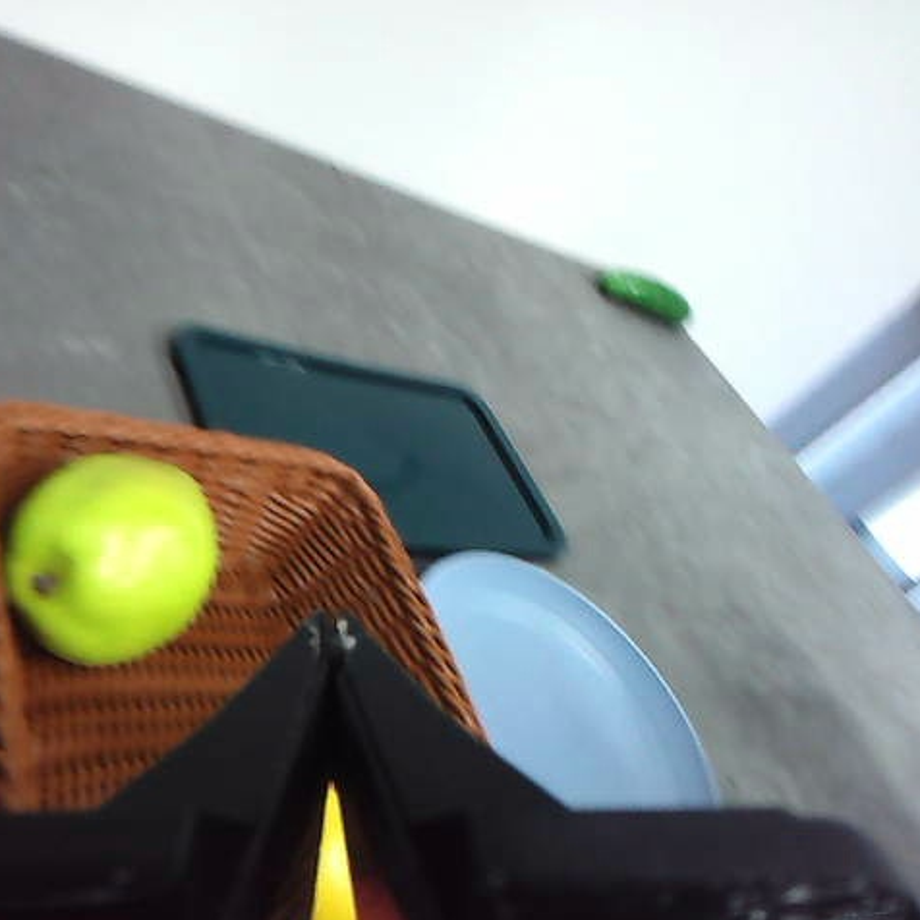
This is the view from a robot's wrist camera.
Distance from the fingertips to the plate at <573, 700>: 0.403 metres.
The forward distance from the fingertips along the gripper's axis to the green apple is 0.144 metres.
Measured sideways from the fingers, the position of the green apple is 0.071 metres left.
